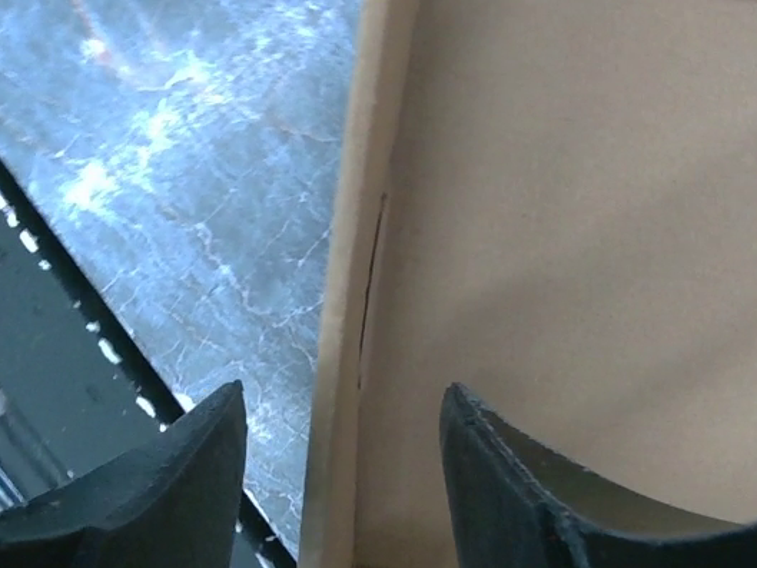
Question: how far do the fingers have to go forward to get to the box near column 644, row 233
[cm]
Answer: 4.8 centimetres.

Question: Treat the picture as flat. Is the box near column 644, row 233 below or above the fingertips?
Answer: Above.

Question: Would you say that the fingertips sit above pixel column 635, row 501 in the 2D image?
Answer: Yes.

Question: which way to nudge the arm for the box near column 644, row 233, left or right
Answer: Right.

